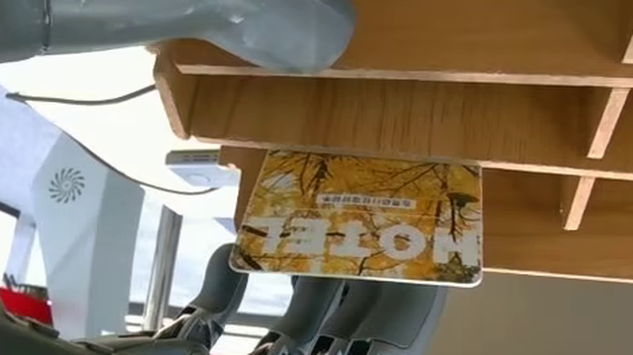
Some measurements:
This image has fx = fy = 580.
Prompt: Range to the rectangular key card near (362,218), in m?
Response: About 0.139 m from the camera.

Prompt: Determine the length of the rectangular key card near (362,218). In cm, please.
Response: I make the rectangular key card near (362,218) about 5.7 cm.

